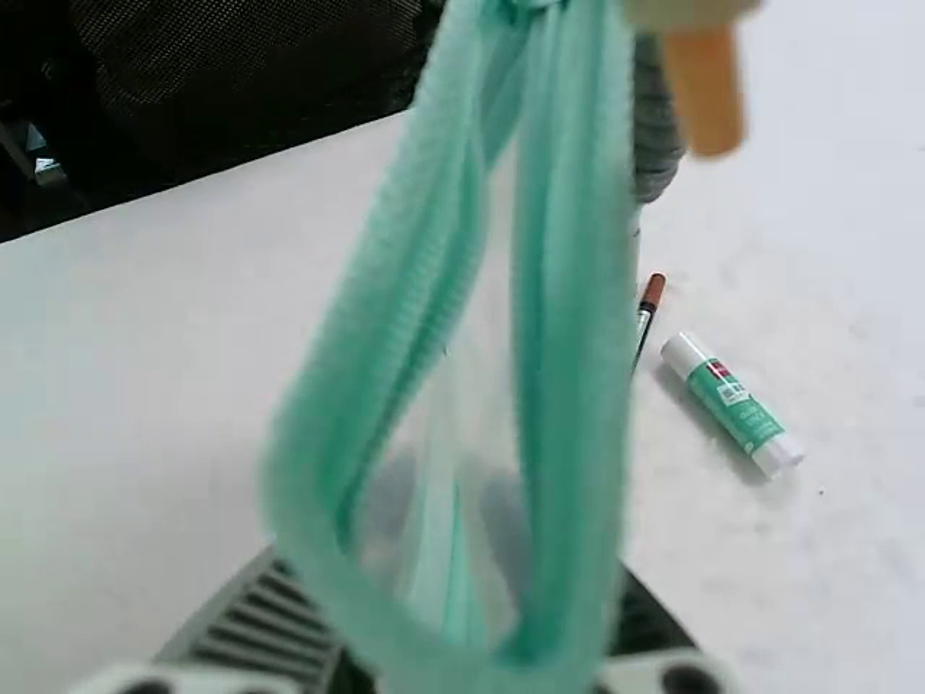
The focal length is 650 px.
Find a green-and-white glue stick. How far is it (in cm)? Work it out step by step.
Location: (775, 451)
Opposite edges: (668, 340), (789, 466)
Size in pixels = sqrt((789 - 668)^2 + (466 - 340)^2) = 175 px
Physical size ≈ 8.0 cm
Depth = focal length * physical size / size in pixels = 650 * 8.0 / 175 = 29.7 cm
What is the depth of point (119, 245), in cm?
43.2
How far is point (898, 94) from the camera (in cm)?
45.9
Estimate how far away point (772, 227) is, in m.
0.39
